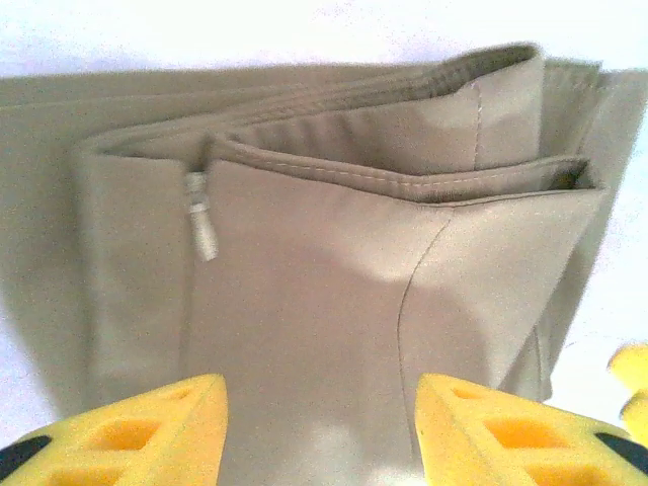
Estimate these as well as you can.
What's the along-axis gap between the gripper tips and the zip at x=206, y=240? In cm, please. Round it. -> 5 centimeters
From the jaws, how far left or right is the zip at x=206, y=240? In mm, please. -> left 36 millimeters
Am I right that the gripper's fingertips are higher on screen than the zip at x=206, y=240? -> no
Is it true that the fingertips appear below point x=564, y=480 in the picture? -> no
